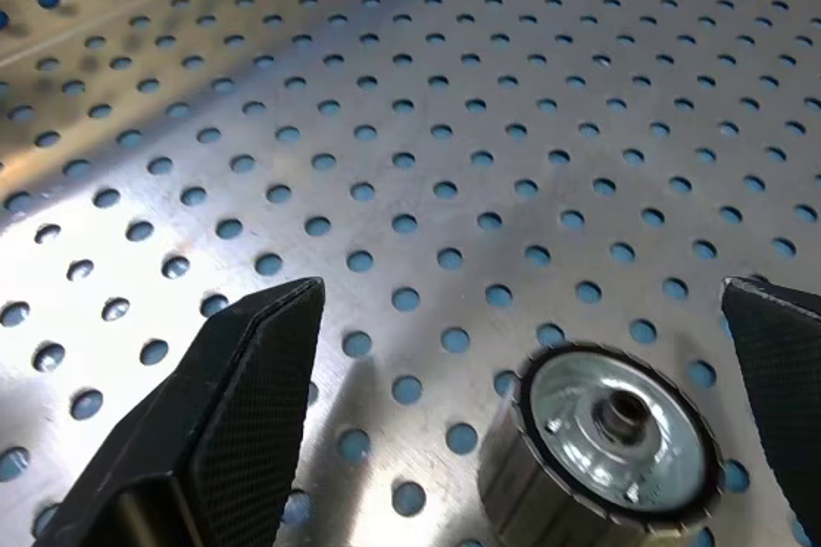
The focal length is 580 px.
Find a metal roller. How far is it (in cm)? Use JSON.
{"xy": [601, 471], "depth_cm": 8.4}
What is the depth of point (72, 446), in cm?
11.1
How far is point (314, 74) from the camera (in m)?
0.18
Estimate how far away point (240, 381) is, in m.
0.07
